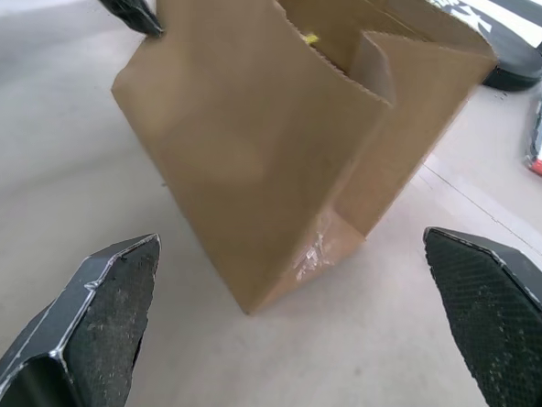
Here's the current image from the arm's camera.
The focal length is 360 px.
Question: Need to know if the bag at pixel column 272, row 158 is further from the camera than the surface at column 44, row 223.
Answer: No.

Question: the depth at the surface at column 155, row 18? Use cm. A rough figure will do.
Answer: About 23 cm.

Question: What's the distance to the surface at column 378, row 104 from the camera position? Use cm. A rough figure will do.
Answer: Around 12 cm.

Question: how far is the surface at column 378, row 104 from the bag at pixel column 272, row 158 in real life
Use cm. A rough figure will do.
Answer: 6 cm

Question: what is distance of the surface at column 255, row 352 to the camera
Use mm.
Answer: Close to 187 mm.

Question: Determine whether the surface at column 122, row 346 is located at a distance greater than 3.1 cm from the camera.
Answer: Yes.

